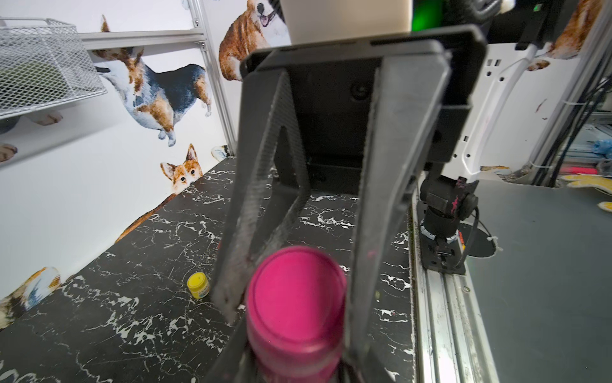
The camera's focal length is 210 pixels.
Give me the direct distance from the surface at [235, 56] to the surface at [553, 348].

100.0 cm

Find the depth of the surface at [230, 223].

7.6 cm

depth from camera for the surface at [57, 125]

47.4 cm

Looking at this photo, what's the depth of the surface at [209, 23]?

74.6 cm

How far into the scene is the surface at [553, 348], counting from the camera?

30.7 cm

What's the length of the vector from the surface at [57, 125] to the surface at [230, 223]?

66.4 cm

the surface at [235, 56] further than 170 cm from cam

no

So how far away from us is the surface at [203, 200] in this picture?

67.8 cm

